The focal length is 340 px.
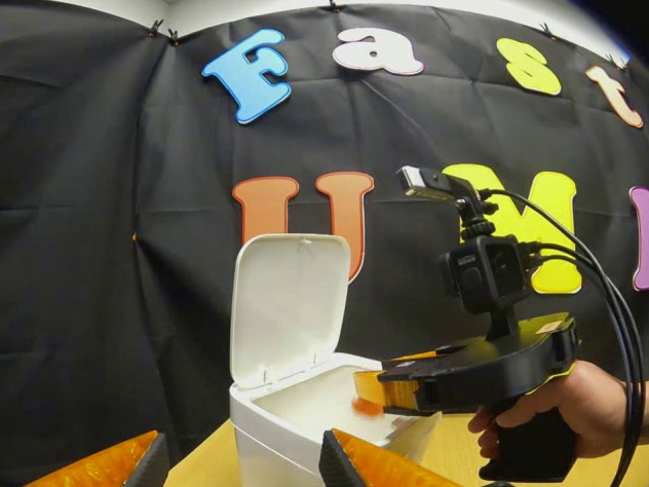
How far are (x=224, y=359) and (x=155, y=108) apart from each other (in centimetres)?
78.2

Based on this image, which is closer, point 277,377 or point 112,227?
point 277,377

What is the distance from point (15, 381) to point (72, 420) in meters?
0.181

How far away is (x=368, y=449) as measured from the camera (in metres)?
0.110

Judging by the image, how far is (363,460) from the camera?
10.2 cm

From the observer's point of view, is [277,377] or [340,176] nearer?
[277,377]

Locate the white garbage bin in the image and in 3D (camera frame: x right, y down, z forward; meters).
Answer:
[284, 479], at (-0.025, 0.256, 0.240)

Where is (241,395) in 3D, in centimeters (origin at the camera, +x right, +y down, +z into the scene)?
(-8.1, 17.5, 29.3)

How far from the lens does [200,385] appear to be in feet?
2.312

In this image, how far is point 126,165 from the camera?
0.706m

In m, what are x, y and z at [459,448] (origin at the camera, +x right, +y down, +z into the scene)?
(0.318, 0.453, 0.522)

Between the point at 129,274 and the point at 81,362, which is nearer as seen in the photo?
the point at 81,362

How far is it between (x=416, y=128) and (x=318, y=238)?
1.546 ft

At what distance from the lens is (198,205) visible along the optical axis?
71.2 centimetres

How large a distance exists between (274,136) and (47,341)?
0.739 m

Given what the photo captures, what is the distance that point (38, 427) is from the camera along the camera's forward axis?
1.318ft

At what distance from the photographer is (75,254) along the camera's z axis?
572mm

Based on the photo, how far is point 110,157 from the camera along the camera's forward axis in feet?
2.186
